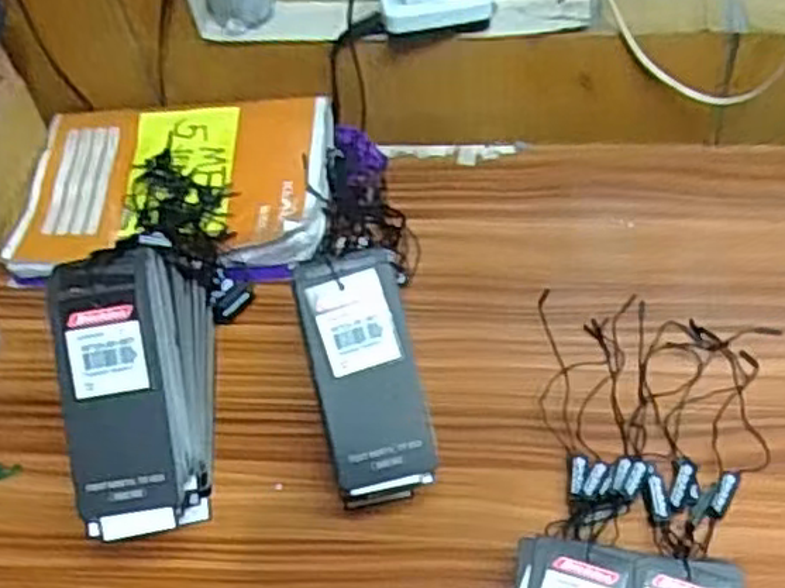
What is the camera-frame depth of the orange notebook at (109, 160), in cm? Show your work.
Edges: (28, 193), (327, 179)
Real span across the view ≈ 20.5 cm
Span in the image = √((327 − 28)² + (193 − 179)²) = 299 px
Focal length ≈ 870 px
Depth = focal length × real span ÷ span in the image = 870 × 20.5 ÷ 299 = 59.6 cm
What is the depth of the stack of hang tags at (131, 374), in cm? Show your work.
Edges: (121, 244), (161, 533)
Real span across the view ≈ 15.2 cm
Span in the image = √((161 − 121)² + (533 − 244)²) = 292 px
Depth = focal length × real span ÷ span in the image = 870 × 15.2 ÷ 292 = 45.3 cm
